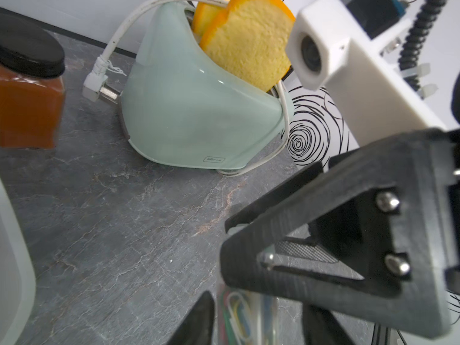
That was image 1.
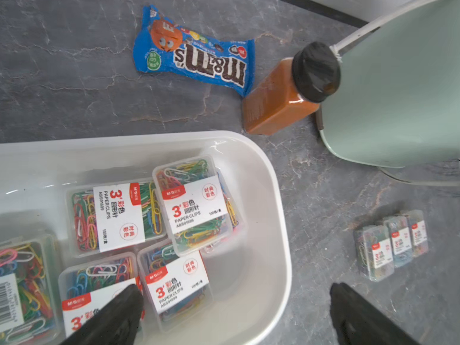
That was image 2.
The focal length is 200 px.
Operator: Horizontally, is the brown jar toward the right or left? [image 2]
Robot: right
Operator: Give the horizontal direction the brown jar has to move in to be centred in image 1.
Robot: right
